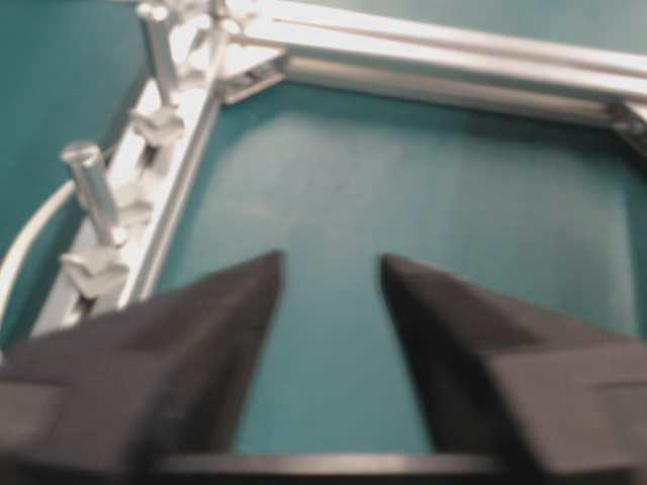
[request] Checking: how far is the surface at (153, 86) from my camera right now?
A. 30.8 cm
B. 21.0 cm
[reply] A
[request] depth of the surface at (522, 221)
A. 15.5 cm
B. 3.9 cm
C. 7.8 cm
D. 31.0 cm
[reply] D
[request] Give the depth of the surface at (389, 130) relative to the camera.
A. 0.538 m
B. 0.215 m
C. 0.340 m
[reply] C
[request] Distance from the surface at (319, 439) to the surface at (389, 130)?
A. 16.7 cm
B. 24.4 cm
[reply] A
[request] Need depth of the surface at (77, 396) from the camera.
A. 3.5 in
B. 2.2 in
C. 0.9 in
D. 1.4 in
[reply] A
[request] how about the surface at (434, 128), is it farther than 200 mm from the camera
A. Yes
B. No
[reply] A
